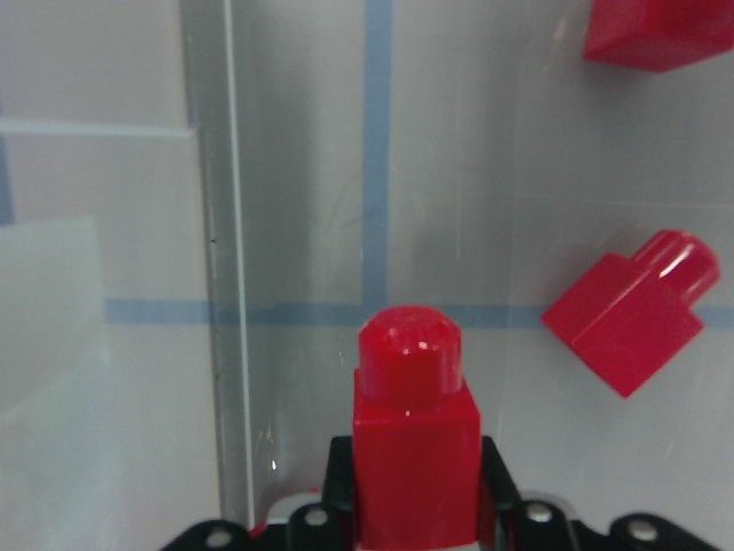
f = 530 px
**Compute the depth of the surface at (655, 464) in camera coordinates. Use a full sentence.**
The distance from the camera to the surface at (655, 464) comes out to 0.248 meters.

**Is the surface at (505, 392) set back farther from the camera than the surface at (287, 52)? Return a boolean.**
true

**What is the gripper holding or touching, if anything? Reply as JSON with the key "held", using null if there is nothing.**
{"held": "red block with a rounded peg on one end"}

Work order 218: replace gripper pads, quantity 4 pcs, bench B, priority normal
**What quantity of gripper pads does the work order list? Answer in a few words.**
4 pcs

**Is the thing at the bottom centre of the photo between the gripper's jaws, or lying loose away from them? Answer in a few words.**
Between the jaws

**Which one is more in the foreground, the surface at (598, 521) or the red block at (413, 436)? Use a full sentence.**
Of the surface at (598, 521) and the red block at (413, 436), the shallower in depth is the red block at (413, 436).

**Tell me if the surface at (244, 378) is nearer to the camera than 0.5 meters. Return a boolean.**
true

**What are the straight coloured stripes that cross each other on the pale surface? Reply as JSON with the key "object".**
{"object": "blue lines"}

